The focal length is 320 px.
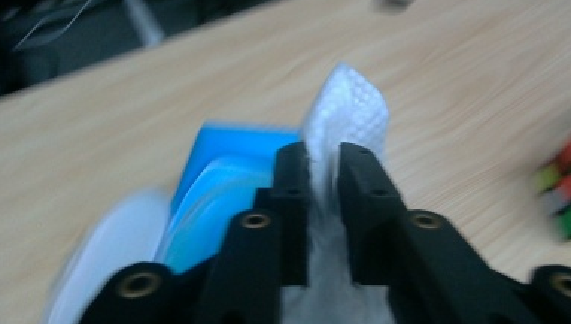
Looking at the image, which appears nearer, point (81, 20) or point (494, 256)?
point (494, 256)

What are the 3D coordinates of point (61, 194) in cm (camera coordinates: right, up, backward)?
(-17.7, -2.6, -25.7)

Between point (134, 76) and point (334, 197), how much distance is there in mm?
316

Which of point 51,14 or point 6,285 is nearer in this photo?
point 6,285

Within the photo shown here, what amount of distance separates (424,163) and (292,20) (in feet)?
0.801

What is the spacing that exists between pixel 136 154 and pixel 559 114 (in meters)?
0.374

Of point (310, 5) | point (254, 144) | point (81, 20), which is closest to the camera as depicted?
point (254, 144)

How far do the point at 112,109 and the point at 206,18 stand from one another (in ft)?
3.778

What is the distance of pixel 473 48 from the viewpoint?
343 mm

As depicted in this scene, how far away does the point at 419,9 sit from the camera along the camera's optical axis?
39.4 centimetres

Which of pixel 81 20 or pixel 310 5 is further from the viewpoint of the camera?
pixel 81 20

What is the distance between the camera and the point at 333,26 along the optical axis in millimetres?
381

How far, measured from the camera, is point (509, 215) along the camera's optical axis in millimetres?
226

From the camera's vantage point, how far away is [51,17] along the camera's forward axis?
1.567m

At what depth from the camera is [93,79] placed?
34.3 centimetres

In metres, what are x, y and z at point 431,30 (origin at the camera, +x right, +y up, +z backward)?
(0.168, 0.151, -0.366)

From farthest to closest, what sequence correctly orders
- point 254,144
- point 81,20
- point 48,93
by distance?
1. point 81,20
2. point 48,93
3. point 254,144

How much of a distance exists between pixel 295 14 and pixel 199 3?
36.26 inches

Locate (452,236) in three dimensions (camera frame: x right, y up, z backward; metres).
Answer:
(0.033, -0.015, -0.064)

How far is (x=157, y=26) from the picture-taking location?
1.462 m

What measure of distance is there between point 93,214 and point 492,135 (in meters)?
0.329

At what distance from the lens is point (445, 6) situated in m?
0.396

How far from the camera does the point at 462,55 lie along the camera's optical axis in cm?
33.6
